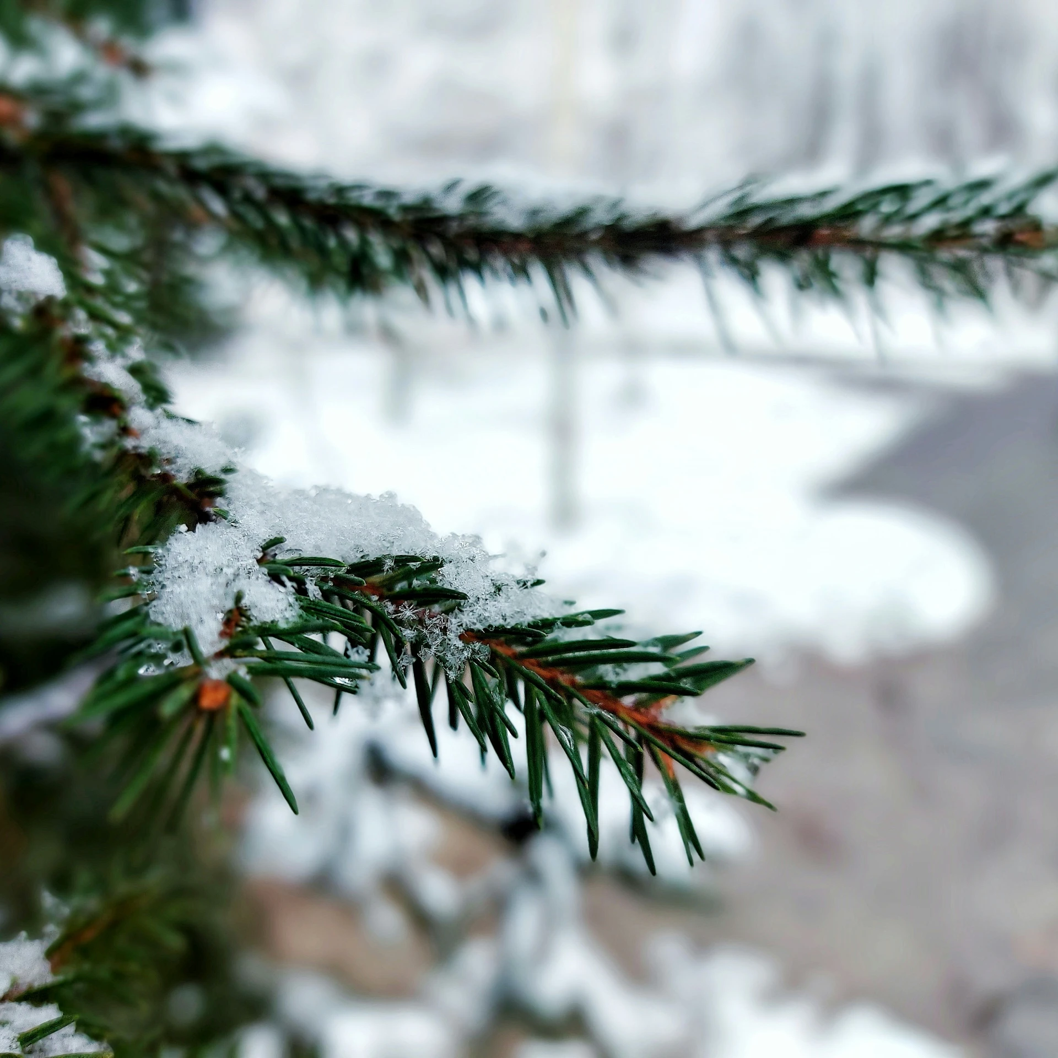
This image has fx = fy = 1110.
Find the distance between the pine branch at x=406, y=630 and the camera. Answer: 14.6cm, roughly.
